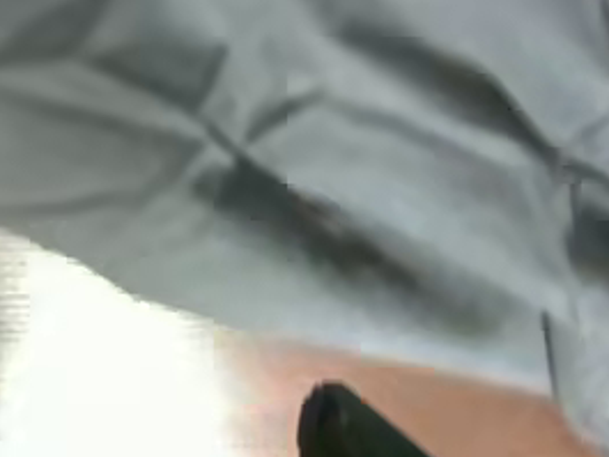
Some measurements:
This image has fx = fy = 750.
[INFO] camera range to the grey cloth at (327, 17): 9.2 in.
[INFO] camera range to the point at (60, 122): 8.5 in.
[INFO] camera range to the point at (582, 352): 12.2 in.
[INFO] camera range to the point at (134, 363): 10.2 in.
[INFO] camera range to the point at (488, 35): 10.2 in.
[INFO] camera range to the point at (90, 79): 8.5 in.
